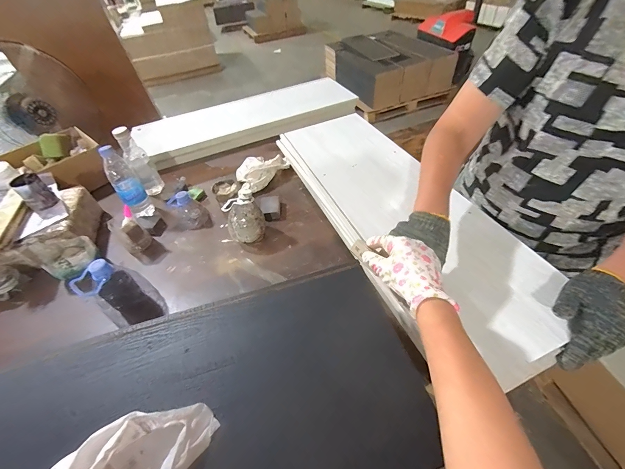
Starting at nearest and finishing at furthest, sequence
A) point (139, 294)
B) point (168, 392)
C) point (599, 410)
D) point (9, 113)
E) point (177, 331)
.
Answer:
point (168, 392), point (177, 331), point (139, 294), point (599, 410), point (9, 113)

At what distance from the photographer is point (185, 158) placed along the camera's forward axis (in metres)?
1.04

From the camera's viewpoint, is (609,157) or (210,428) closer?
(210,428)

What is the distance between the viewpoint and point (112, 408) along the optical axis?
37.6 centimetres

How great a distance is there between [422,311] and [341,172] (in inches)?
20.99

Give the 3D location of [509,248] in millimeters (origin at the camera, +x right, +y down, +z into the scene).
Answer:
(383, 27, 570)

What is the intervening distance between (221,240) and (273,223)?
14.2cm

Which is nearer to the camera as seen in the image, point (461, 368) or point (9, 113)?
point (461, 368)

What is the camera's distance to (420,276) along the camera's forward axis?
1.183 feet

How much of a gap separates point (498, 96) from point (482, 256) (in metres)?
0.29

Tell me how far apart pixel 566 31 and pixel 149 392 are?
2.560 feet

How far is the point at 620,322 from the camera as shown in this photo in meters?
0.43

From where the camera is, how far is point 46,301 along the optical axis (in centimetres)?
68.8

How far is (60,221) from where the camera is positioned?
72.6 cm

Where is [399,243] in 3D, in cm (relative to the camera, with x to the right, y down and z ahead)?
(11.7, 1.2, 39.5)

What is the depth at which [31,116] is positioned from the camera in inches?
45.78

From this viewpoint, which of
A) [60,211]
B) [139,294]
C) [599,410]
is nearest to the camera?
[139,294]

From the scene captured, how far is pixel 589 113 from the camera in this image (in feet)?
1.49

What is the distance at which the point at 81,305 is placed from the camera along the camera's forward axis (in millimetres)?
678

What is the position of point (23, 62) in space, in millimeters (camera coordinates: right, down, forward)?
(-1197, -713, 1211)

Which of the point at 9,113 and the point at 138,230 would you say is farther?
the point at 9,113

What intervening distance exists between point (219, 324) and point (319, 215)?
1.406 feet

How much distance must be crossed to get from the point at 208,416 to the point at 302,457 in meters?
0.31
